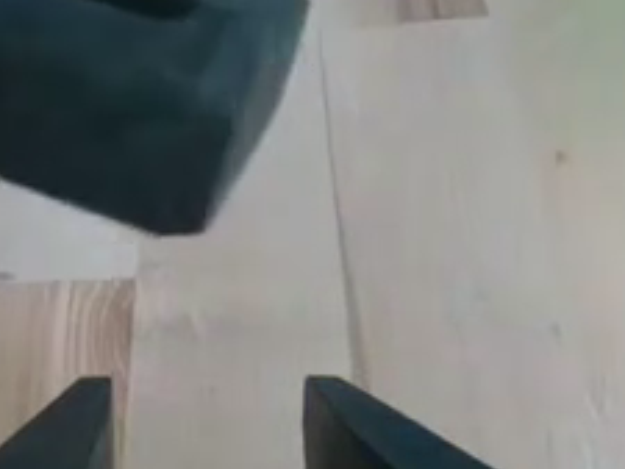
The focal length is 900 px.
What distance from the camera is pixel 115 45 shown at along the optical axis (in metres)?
0.081

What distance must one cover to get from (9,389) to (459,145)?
115 millimetres

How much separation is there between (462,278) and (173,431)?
0.067 m

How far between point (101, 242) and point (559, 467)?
103 millimetres

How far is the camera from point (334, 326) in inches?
7.27

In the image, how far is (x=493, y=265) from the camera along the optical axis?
195mm

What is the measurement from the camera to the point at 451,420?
6.76 inches

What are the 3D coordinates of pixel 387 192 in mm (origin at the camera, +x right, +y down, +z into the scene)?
(15, -9, 208)

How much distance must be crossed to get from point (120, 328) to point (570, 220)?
97 mm

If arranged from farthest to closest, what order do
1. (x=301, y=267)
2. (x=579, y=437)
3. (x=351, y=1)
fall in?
1. (x=351, y=1)
2. (x=301, y=267)
3. (x=579, y=437)

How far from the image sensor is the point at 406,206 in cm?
20.5

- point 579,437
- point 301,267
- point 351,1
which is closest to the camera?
point 579,437

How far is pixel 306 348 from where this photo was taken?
0.596 ft

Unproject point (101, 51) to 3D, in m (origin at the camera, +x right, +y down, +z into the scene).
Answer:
(-0.019, -0.017, 0.081)

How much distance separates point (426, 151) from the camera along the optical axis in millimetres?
216

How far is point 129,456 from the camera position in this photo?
0.166m

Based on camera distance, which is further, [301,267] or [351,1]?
[351,1]

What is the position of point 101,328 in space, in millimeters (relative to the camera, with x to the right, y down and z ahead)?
(-44, 20, 184)

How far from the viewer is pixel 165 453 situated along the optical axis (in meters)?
0.166

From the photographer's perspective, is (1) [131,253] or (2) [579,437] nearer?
(2) [579,437]

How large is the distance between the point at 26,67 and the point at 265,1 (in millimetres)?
25

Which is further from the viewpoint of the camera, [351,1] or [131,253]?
[351,1]
